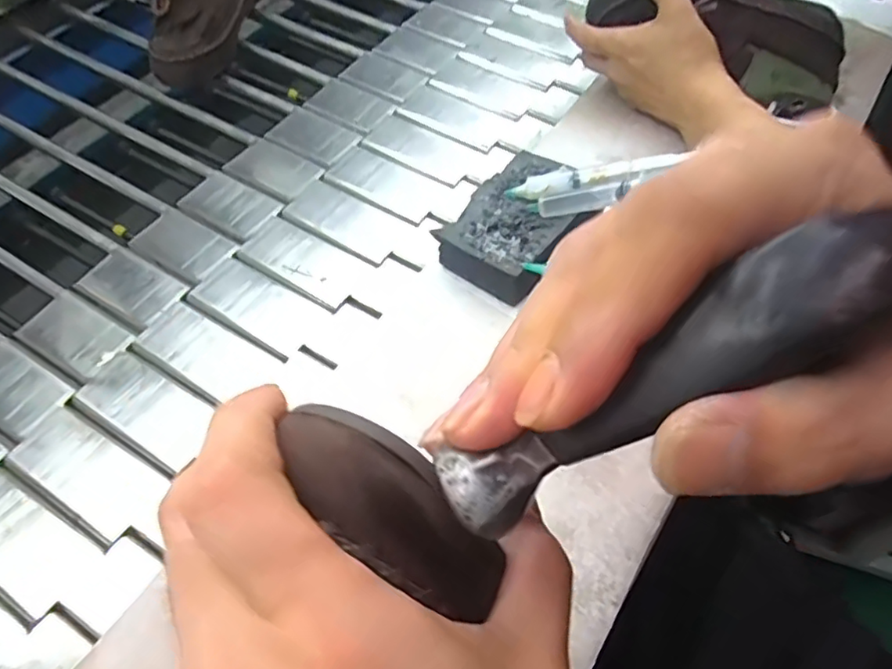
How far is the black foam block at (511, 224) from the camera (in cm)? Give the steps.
Endpoints: (560, 164), (453, 273)
True size ≈ 12.3 cm
Size in the image = √((560 - 453)² + (273 - 164)²) = 153 px
Focal length ≈ 580 px
Distance from the camera = focal length × true size / size in the image = 580 × 12.3 / 153 = 46.6 cm
